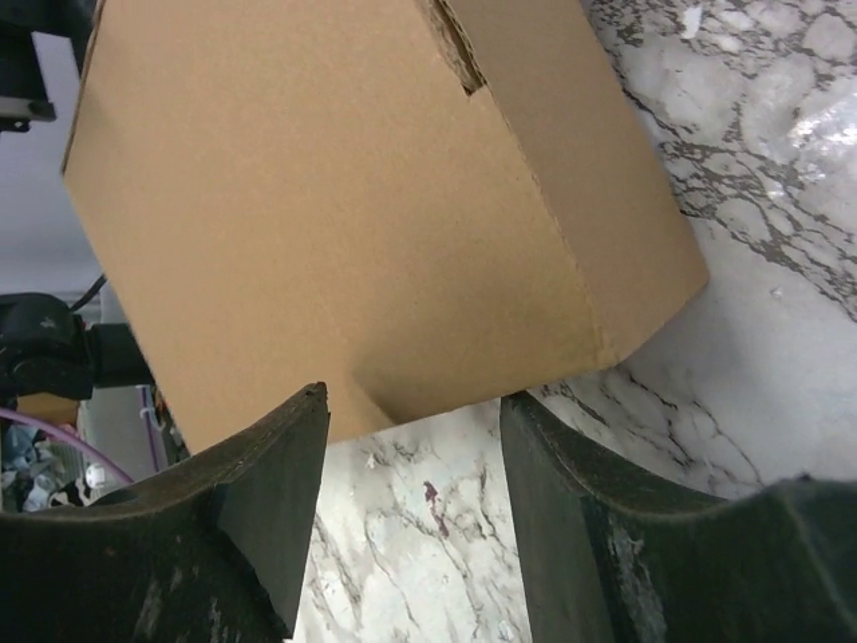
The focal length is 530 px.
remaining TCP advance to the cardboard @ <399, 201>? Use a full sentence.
The cardboard @ <399, 201> lies ahead of the gripper tips, along the gripper axis, by 2.5 cm.
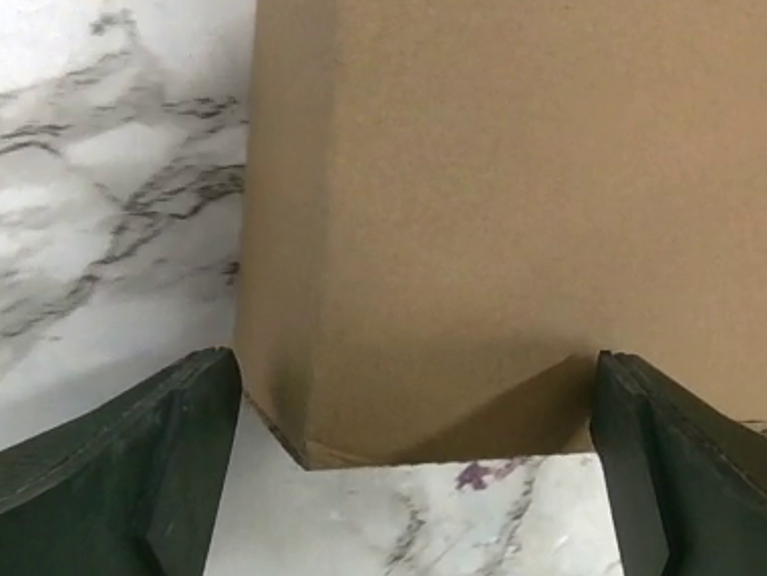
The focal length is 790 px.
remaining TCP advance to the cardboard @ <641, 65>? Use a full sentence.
The cardboard @ <641, 65> lies ahead of the gripper tips, along the gripper axis, by 4.7 cm.
